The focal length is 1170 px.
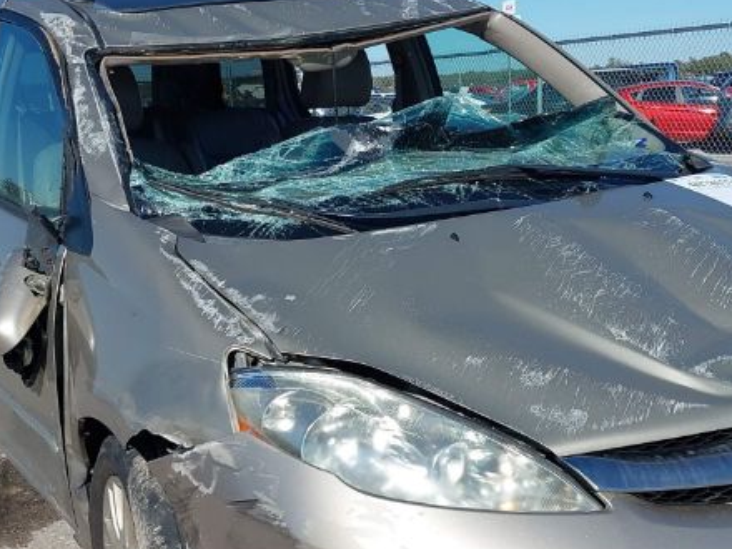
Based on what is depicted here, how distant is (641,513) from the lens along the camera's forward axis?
199 cm

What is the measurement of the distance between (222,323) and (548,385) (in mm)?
655

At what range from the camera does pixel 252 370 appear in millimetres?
2232

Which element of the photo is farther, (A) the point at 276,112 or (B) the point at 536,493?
(A) the point at 276,112

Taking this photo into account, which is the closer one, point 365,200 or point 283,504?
point 283,504

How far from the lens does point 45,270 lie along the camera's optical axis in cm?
298

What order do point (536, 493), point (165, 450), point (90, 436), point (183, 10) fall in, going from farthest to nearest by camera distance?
point (183, 10) > point (90, 436) > point (165, 450) > point (536, 493)

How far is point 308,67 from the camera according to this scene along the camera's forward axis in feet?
13.2

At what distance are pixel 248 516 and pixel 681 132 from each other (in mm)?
11361

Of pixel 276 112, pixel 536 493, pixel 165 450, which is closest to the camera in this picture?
pixel 536 493

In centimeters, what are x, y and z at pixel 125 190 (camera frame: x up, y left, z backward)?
(20, 58, -288)

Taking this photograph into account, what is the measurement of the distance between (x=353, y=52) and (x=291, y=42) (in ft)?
1.15

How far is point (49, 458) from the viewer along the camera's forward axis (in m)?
3.12

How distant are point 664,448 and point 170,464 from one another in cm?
96

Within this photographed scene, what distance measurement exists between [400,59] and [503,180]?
1.63m

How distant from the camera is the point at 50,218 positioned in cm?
309

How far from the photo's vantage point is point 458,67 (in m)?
7.41

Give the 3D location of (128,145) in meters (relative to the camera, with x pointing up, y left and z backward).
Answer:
(0.33, 0.61, -3.05)

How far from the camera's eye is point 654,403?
2.14 meters

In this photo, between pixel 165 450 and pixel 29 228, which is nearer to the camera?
pixel 165 450

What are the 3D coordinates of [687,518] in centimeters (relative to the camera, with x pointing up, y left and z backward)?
(-42, -56, -200)

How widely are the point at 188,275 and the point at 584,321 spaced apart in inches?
32.6

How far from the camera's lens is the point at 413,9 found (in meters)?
3.87
